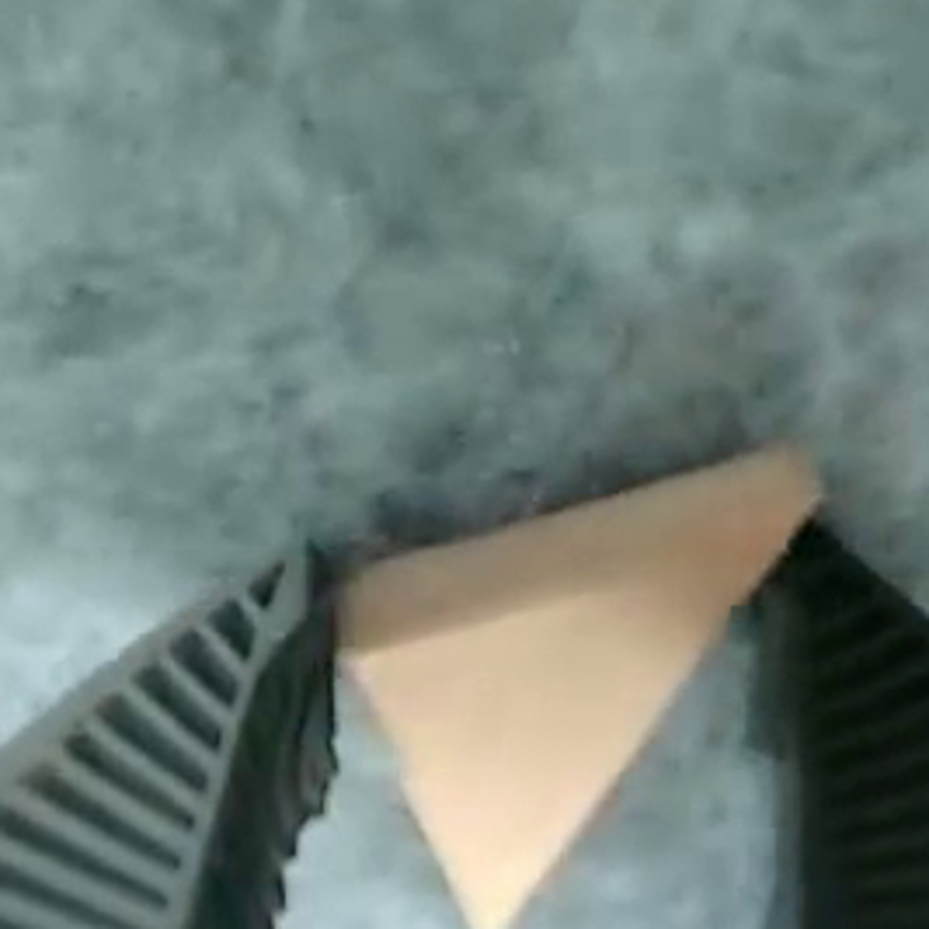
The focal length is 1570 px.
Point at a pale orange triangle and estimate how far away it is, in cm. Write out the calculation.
Position in the image: (544, 676)
Edges: (435, 547), (663, 713)
Size in the image = sqrt((663 - 435)^2 + (713 - 547)^2) = 282 px
Physical size: about 2.0 cm
Distance = focal length * physical size / size in the image = 1570 * 2.0 / 282 = 11.1 cm
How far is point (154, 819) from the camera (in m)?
0.093
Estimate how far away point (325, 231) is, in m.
0.102
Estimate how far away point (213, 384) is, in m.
0.107
